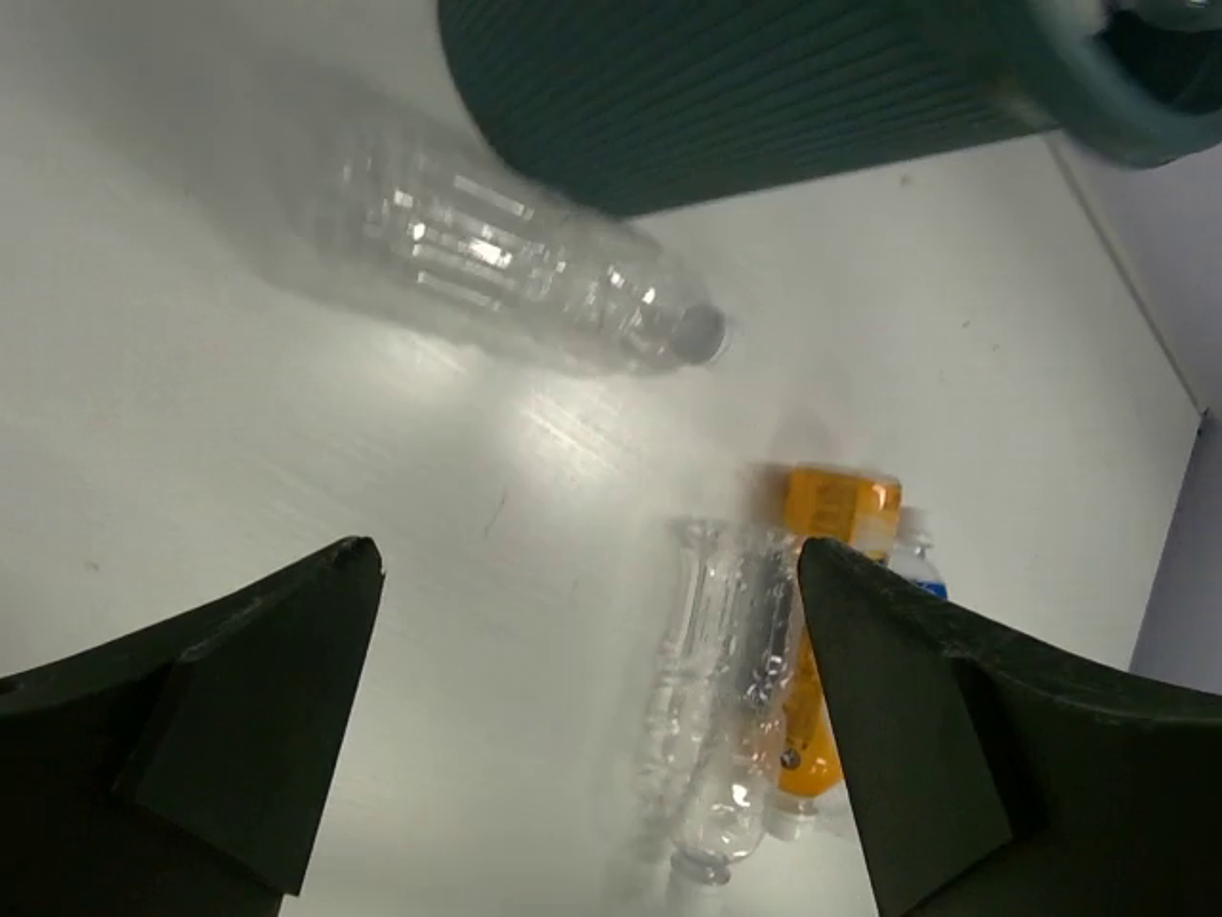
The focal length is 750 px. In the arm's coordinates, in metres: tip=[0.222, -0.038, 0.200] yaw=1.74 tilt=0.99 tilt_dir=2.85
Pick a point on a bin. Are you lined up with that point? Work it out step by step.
Bin: pixel (764, 96)
Where the gripper would land if lowered straight down: (343, 494)
Error right in the picture ~ 0.078 m
Error up in the picture ~ 0.120 m
Picture right, in the arm's axes = (cos(yaw), sin(yaw)) = (cos(1.74), sin(1.74)) = (-0.168, 0.986)
Picture up, in the arm's axes = (-sin(yaw), cos(yaw)) = (-0.986, -0.168)
Move = error right * picture right + error up * picture up = 0.078 * (-0.168, 0.986) + 0.120 * (-0.986, -0.168) = (-0.131, 0.057) m
Target = tip + move = (0.222, -0.038) + (-0.131, 0.057) = (0.091, 0.019) m
Distance to move = sqrt((-0.131)**2 + 0.057**2) = 0.143 m
Lined up (within 0.02 m)? 0.143 >= 0.02, so no
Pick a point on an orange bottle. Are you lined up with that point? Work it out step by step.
Orange bottle: pixel (839, 507)
Where the gripper would land if lowered straight down: (343, 494)
Error right in the picture ~ 0.255 m
Error up in the picture ~ -0.016 m
Picture right, in the arm's axes = (cos(yaw), sin(yaw)) = (cos(1.74), sin(1.74)) = (-0.168, 0.986)
Picture up, in the arm's axes = (-sin(yaw), cos(yaw)) = (-0.986, -0.168)
Move = error right * picture right + error up * picture up = 0.255 * (-0.168, 0.986) + (-0.016) * (-0.986, -0.168) = (-0.027, 0.254) m
Target = tip + move = (0.222, -0.038) + (-0.027, 0.254) = (0.195, 0.216) m
Distance to move = sqrt((-0.027)**2 + 0.254**2) = 0.255 m
Lined up (within 0.02 m)? 0.255 >= 0.02, so no
